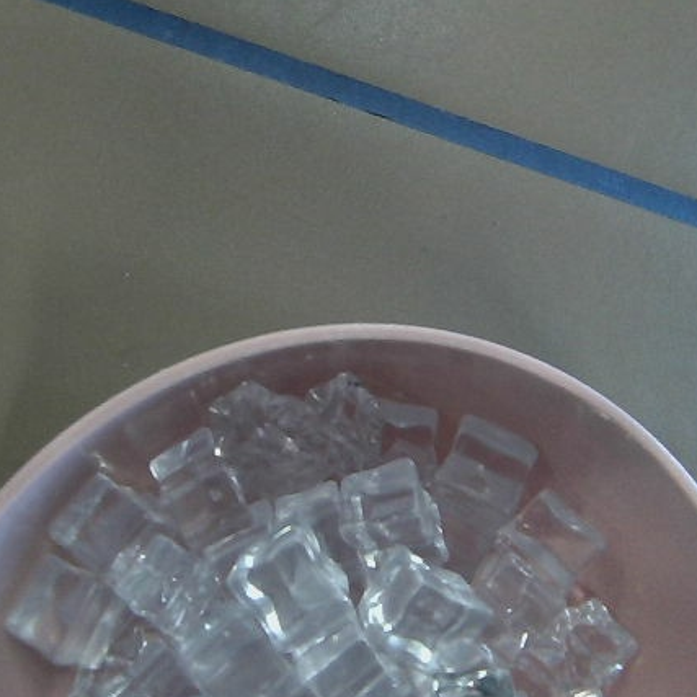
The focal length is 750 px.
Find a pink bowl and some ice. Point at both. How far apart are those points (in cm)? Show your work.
Pink bowl: at (671, 578), depth ≈ 19.5 cm
Ice: at (66, 612), depth ≈ 20.1 cm
Offset across the image ≈ 15.9 cm
Depth offset = 20.1 - 19.5 = 0.6 cm
Total distance = sqrt(offset across the image^2 + depth offset^2) = sqrt(15.9^2 + 0.6^2) = 15.9 cm
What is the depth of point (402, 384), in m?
0.204
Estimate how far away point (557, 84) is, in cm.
28.0
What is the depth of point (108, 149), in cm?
25.7
